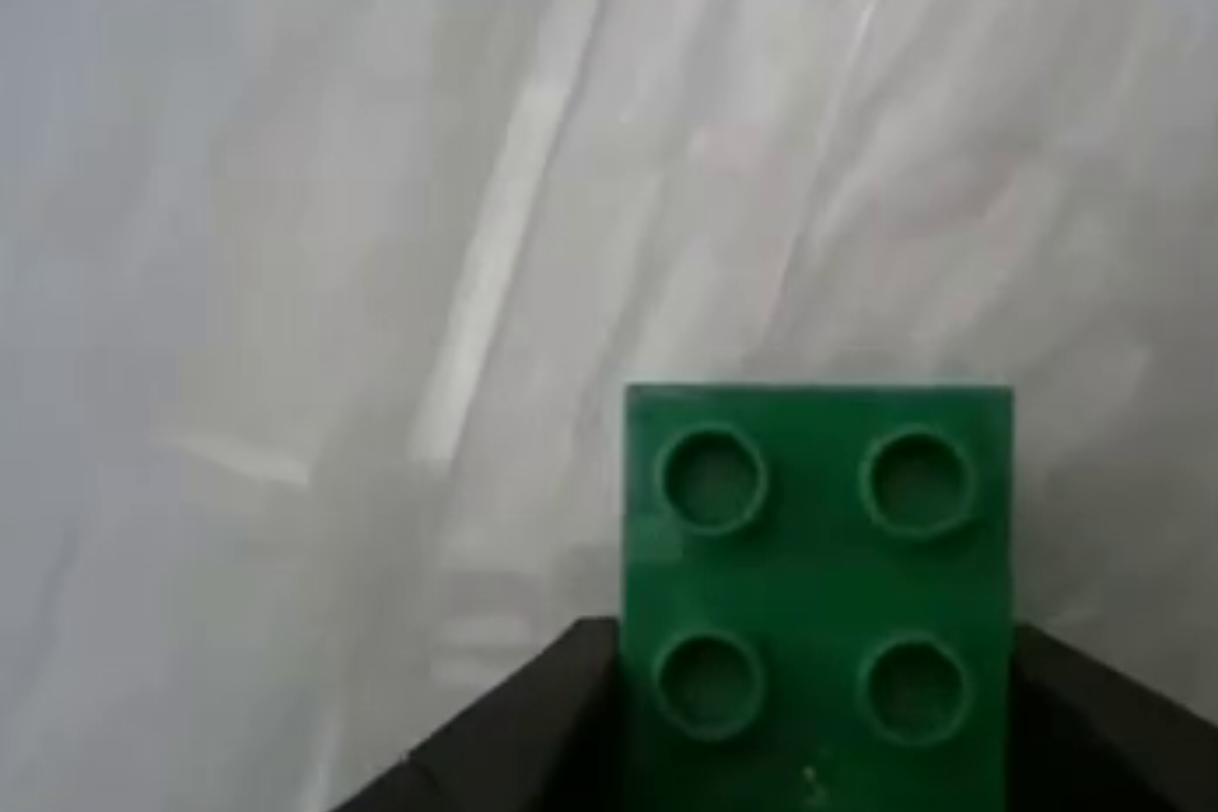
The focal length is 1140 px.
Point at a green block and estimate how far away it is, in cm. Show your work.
Location: (813, 495)
Edge pixels: (629, 743), (1004, 746)
Apparent span = √((1004 - 629)² + (746 - 743)²) = 375 px
True span ≈ 3.0 cm
Depth = focal length × true span / apparent span = 1140 × 3.0 / 375 = 9.1 cm
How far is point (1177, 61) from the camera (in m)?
0.112
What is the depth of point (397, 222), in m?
0.122
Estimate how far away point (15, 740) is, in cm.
12.7
